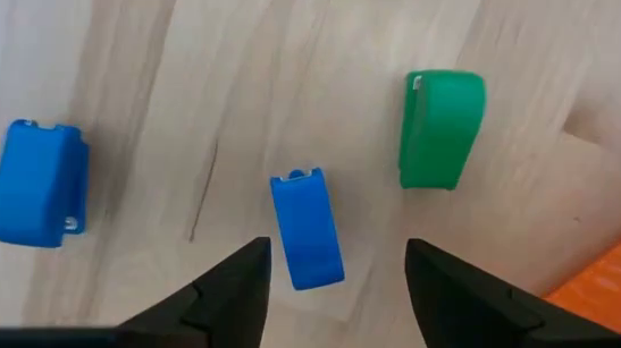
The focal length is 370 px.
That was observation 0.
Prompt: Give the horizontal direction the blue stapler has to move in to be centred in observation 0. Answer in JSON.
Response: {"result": "right"}

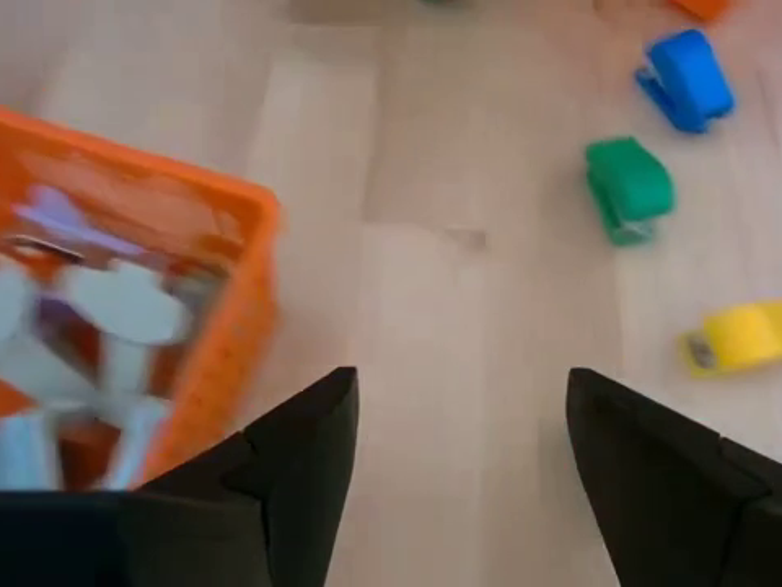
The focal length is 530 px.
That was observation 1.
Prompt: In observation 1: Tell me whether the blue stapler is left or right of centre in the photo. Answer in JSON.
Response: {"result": "right"}

